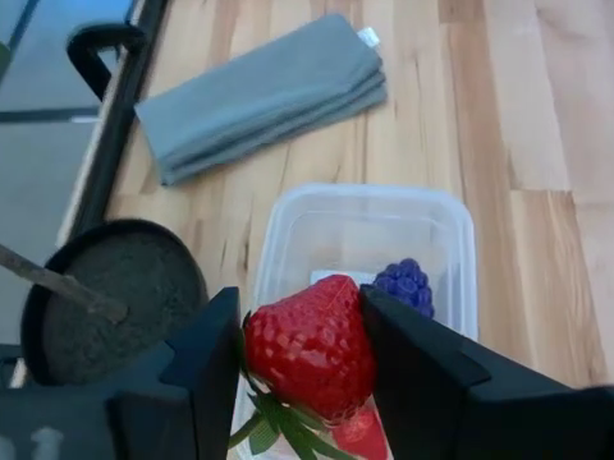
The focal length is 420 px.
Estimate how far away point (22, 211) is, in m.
1.542
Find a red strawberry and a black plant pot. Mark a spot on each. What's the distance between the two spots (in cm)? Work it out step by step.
Red strawberry: pixel (308, 352), depth ≈ 8.5 cm
Black plant pot: pixel (129, 260), depth ≈ 28.3 cm
Gap in the image plane ≈ 9.9 cm
Depth gap = 28.3 - 8.5 = 19.8 cm
Distance = √(gap in the image plane² + depth gap²) = √(9.9² + 19.8²) = 22.1 cm
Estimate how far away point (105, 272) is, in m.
0.282
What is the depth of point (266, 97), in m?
0.403
